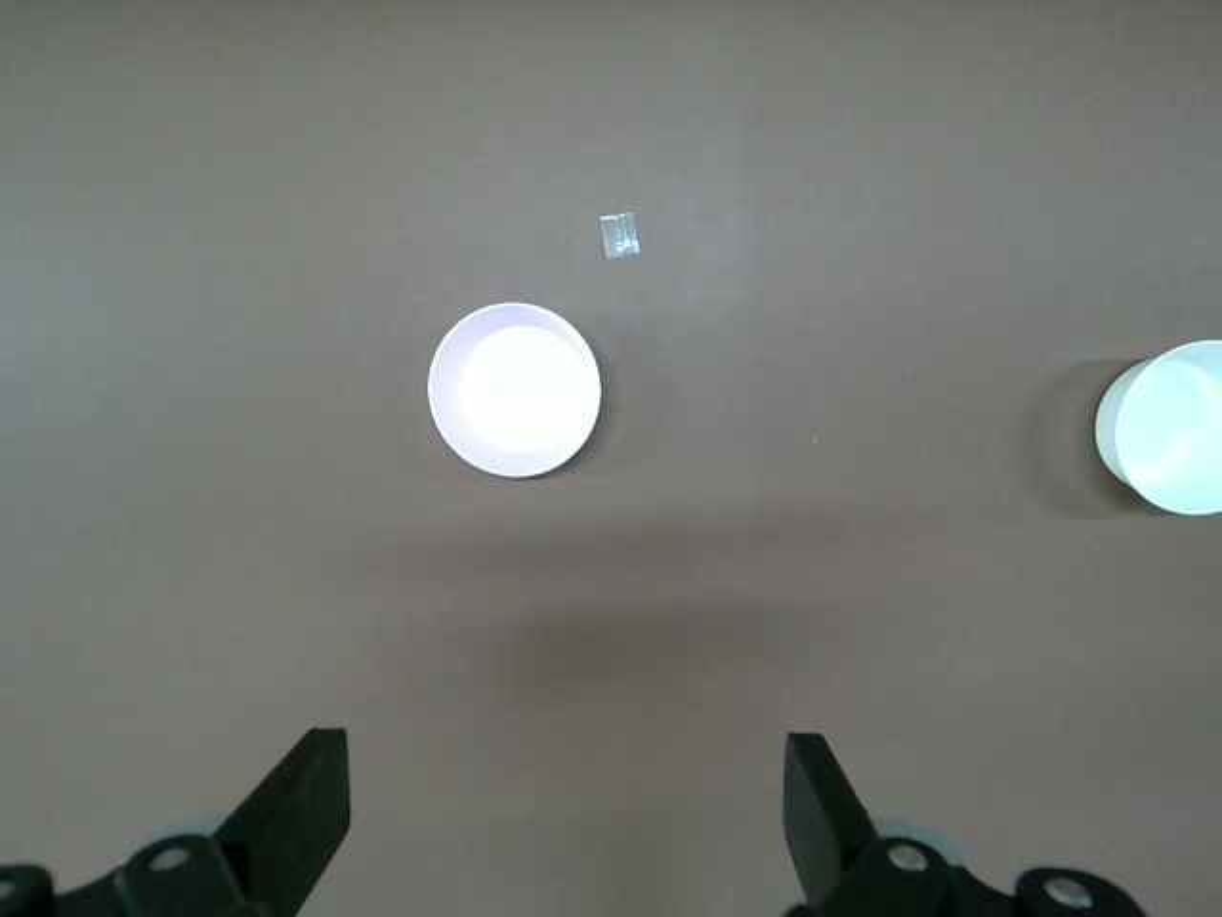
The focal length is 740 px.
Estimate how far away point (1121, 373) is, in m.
0.535
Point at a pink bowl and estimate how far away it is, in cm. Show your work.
Pixel: (512, 388)
Edge pixels: (452, 328), (577, 452)
Size in the image = √((577 - 452)² + (452 - 328)²) = 176 px
True size ≈ 12.6 cm
Distance = focal length × true size / size in the image = 740 × 12.6 / 176 = 53.0 cm
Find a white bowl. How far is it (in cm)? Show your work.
Pixel: (1163, 430)
Edge pixels: (1158, 356), (1158, 509)
Size in the image = 509 - 356 = 153 px
True size ≈ 10.5 cm
Distance = focal length × true size / size in the image = 740 × 10.5 / 153 = 50.8 cm
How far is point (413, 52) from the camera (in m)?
0.521
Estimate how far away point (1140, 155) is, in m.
0.514
